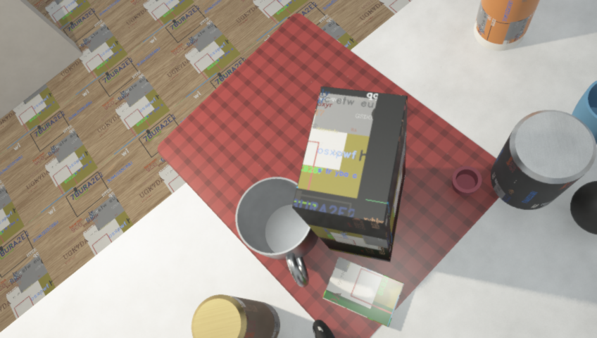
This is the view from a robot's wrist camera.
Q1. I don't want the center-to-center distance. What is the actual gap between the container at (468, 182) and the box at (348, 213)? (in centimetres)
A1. 5.2 cm

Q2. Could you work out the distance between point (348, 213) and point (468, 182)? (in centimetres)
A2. 25.3 cm

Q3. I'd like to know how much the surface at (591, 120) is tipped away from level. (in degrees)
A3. 90 degrees

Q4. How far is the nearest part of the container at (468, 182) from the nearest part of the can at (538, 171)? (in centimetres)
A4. 1.2 cm

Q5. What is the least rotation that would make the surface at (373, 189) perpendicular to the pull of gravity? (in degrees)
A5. 0 degrees

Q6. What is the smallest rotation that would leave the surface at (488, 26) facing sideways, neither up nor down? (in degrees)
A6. 0 degrees

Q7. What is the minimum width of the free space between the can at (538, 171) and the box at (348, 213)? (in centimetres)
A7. 9.6 cm

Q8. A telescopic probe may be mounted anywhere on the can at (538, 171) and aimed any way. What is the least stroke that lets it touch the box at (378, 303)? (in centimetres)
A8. 14.5 cm

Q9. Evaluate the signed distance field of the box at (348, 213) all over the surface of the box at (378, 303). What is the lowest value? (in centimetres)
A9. 0.6 cm

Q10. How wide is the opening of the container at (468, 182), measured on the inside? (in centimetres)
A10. 2.4 cm

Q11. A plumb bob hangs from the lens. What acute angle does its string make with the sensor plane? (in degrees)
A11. 68 degrees

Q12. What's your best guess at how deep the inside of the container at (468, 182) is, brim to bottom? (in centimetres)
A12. 1.5 cm

